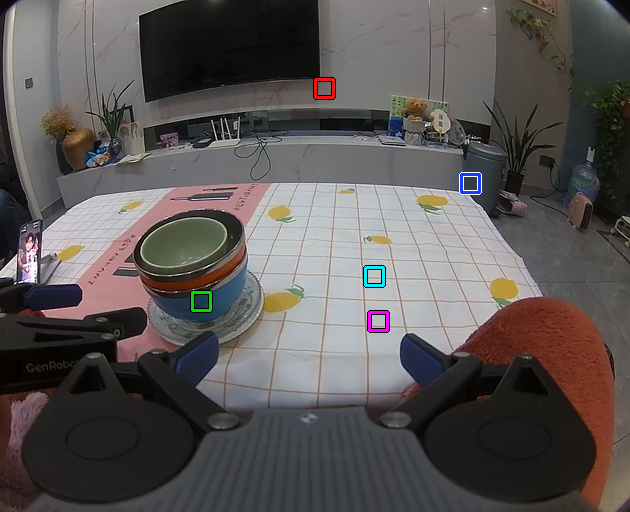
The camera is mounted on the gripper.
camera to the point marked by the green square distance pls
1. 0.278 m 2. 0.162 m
1. 0.278 m
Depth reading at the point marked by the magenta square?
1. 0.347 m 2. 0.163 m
1. 0.347 m
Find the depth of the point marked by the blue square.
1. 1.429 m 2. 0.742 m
1. 1.429 m
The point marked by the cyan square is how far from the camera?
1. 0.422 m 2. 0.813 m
1. 0.422 m
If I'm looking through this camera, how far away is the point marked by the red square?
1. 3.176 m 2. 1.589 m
2. 1.589 m
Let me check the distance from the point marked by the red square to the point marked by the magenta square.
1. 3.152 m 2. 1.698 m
2. 1.698 m
